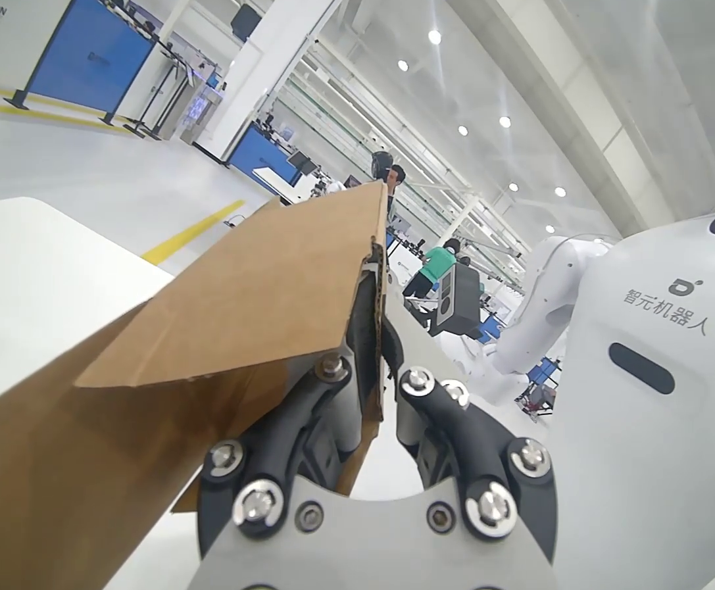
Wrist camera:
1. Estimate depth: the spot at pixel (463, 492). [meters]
around 0.060 m
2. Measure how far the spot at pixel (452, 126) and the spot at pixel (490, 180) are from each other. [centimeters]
around 129.3 cm
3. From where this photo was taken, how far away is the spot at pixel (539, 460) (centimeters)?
around 6.7 cm
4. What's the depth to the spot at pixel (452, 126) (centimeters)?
around 575.8 cm
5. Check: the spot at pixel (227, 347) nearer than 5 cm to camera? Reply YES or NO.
NO
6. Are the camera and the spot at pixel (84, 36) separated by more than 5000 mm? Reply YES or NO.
NO
